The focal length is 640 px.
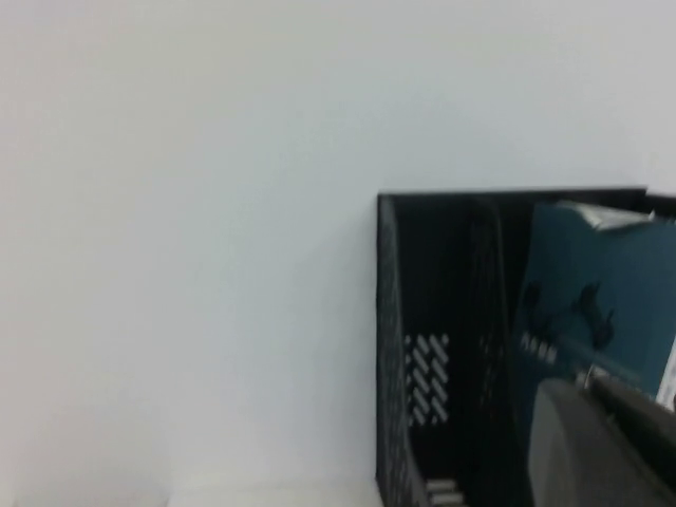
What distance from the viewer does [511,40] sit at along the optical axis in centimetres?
54.9

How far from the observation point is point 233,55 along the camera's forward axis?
20.78 inches

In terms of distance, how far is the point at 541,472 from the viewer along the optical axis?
10.7cm

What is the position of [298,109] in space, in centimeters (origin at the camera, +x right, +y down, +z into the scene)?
(-3.0, -13.0, 54.3)

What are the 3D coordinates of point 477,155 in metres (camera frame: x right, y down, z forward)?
(0.128, -0.094, 0.568)

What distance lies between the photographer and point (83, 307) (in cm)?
56.5

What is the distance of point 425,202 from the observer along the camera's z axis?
0.562m

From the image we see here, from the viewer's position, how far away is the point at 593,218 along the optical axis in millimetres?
481

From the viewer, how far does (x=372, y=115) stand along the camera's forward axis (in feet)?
1.807

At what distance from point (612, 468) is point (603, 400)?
0.022 metres

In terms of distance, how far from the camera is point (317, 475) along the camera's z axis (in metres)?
0.628

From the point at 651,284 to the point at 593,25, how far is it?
26.2 centimetres

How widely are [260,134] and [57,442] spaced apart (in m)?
0.338

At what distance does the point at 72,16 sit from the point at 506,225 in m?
0.400
